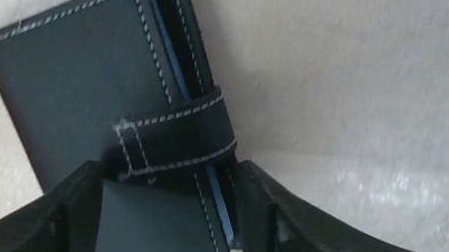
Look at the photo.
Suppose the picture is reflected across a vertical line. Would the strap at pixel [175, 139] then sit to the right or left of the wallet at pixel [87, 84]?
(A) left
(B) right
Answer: (A)
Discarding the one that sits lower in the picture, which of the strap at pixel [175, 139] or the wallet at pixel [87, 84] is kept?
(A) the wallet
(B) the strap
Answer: (A)
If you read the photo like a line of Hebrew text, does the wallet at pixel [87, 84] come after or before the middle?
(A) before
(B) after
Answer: (B)
